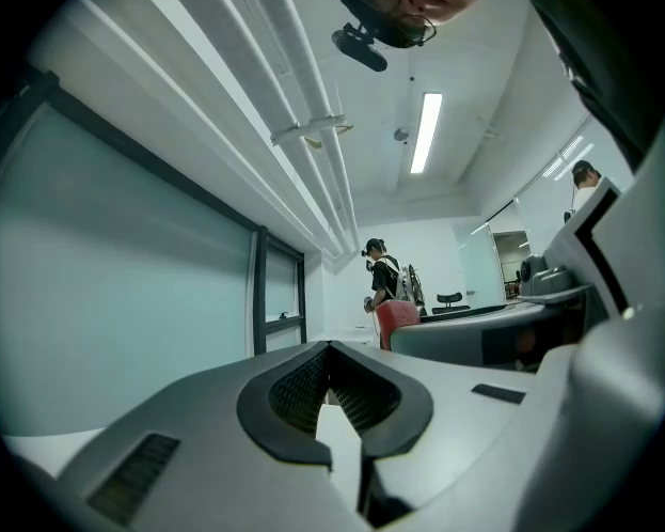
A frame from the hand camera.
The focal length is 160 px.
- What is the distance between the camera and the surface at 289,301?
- 1.86 meters
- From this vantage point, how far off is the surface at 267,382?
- 0.06 meters
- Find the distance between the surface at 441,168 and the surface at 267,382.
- 3.75 meters
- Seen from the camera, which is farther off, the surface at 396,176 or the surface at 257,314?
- the surface at 396,176
